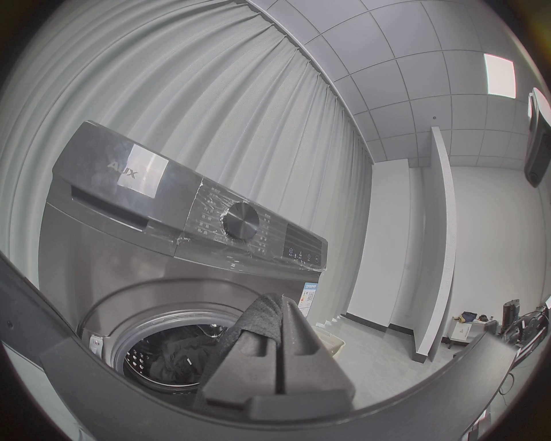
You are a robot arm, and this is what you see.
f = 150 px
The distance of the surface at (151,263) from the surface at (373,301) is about 259 cm.
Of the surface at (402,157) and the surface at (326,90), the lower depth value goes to the surface at (326,90).
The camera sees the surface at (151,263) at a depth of 16 cm.
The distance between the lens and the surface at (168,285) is 18 cm.
